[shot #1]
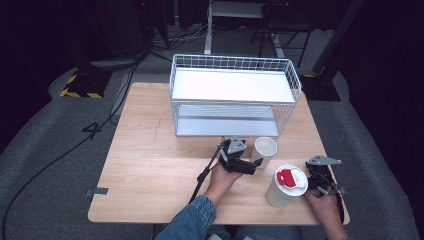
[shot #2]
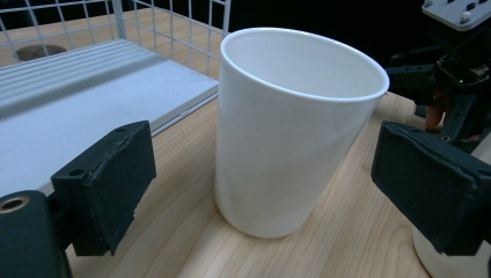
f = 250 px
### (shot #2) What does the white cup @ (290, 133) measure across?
63 mm

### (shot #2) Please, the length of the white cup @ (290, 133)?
112 mm

